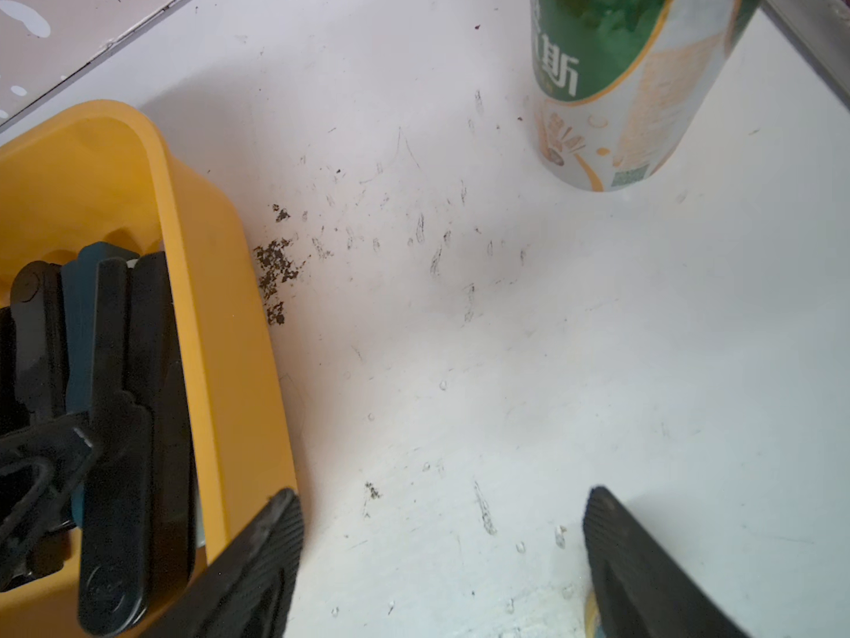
Q1. Should the end effector go left or right so it's aligned with the can at <641, 10>?
A1. Right

Q2. How far into the scene is the can at <641, 10>, counting from the camera?
A2. Around 94 mm

